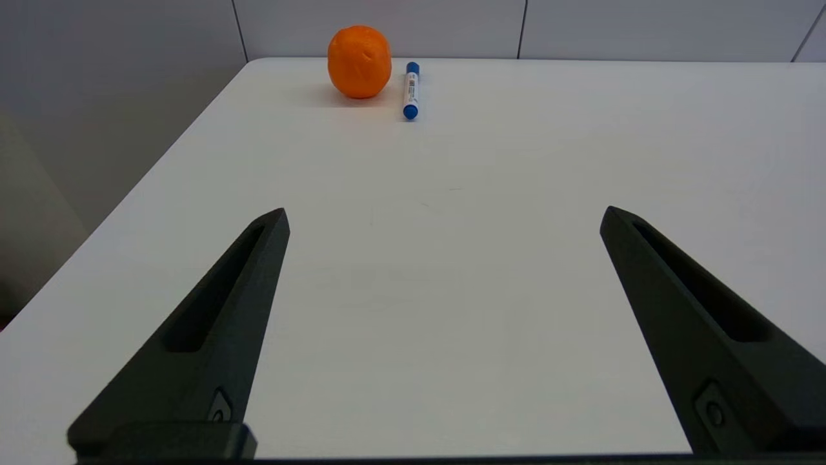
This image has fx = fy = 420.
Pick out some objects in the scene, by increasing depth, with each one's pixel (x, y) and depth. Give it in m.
- blue and white marker: [410, 106], 0.446 m
- orange fruit: [359, 66], 0.455 m

